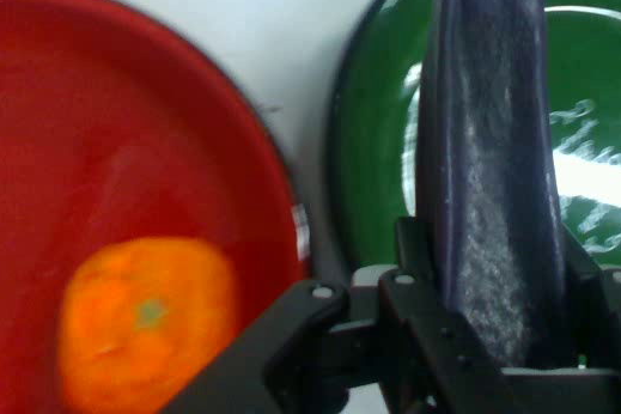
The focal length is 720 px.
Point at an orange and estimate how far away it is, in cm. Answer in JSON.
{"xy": [148, 306], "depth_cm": 22.6}
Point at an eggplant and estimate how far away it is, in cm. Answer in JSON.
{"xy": [486, 187], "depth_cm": 15.8}
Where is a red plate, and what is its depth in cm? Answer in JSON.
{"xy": [116, 135], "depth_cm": 28.8}
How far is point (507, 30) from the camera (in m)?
0.171
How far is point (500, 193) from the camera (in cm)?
15.8
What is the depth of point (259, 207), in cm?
26.3
